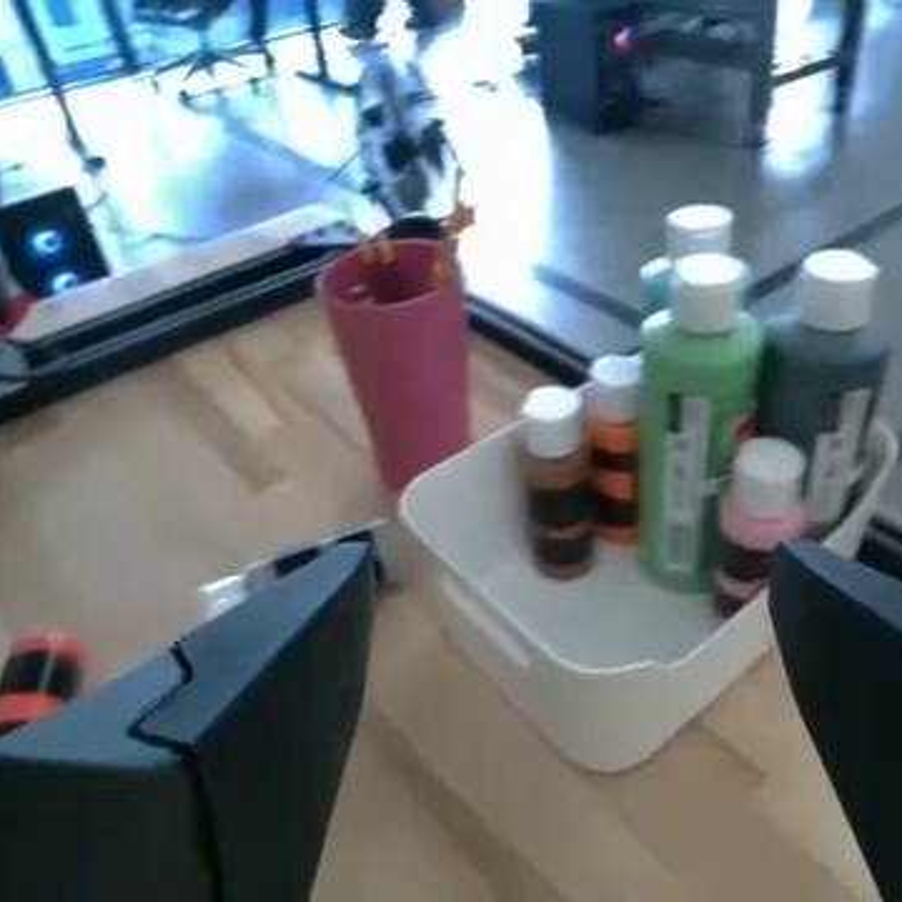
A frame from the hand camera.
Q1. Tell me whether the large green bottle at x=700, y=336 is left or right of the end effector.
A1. That's right.

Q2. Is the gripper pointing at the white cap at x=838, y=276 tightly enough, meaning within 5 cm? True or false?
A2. false

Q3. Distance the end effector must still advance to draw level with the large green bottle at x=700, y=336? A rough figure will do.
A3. Roughly 22 cm.

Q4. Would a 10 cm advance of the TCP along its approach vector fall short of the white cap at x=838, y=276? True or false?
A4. true

